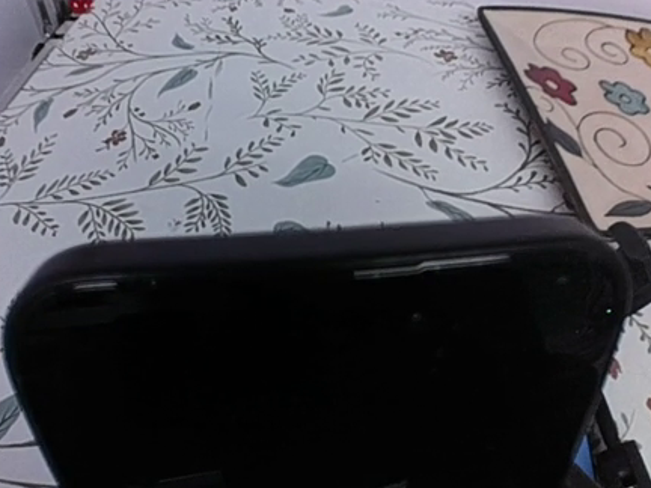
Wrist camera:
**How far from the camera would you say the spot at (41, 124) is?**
About 29.0 cm.

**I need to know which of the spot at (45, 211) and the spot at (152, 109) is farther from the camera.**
The spot at (152, 109).

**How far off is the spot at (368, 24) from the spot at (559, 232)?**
About 33.6 cm.

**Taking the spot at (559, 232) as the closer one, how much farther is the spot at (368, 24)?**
About 29.6 cm.

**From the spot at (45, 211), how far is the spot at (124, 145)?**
About 6.0 cm.

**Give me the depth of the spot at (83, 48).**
About 33.9 cm.

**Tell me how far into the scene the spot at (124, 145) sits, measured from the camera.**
About 27.8 cm.

